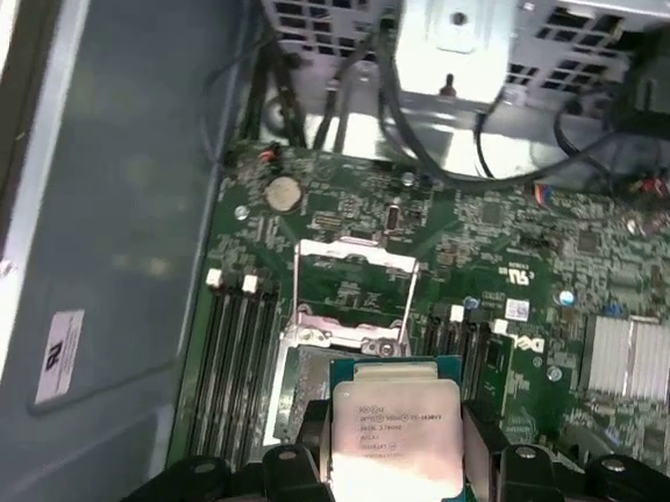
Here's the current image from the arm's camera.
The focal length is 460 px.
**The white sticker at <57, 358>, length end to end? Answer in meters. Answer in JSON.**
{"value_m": 0.032}

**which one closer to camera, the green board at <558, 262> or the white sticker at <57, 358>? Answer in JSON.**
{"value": "white sticker"}

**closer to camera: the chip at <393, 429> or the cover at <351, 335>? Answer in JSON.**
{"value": "chip"}

